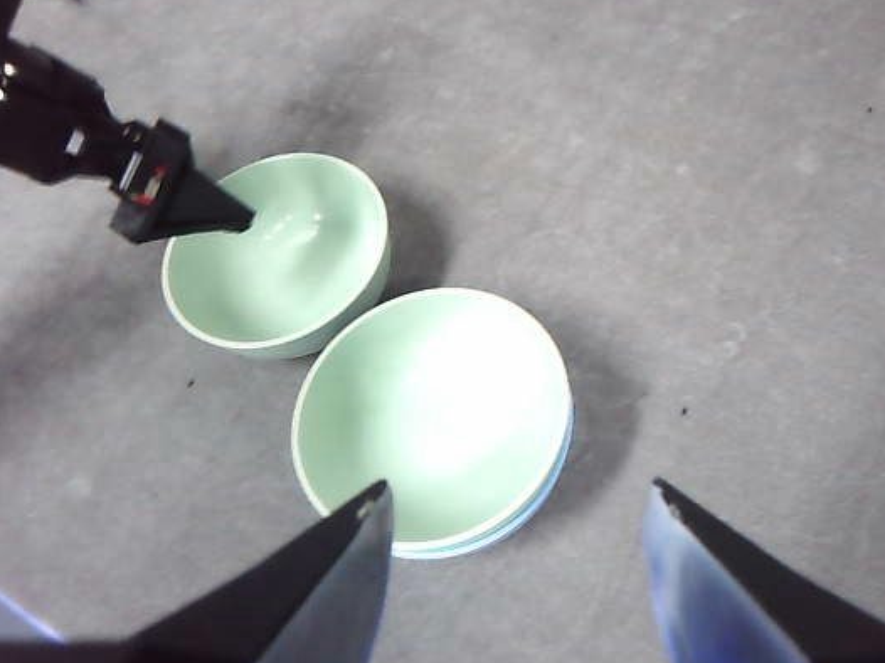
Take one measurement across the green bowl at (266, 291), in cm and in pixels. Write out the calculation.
Real size ≈ 13.5 cm
Edge pixels: (200, 339), (365, 175)
Size in pixels = √((365 - 200)² + (339 - 175)²) = 233 px
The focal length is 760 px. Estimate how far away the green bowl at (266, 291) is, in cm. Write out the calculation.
Depth = focal length × real size / size in pixels = 760 × 13.5 / 233 = 44.0 cm
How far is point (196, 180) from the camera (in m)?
0.420
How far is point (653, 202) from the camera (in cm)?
47.8
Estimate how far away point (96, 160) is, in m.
0.380
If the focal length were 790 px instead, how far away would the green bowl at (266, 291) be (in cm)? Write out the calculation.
Depth = focal length × real size / size in pixels = 790 × 13.5 / 233 = 45.8 cm
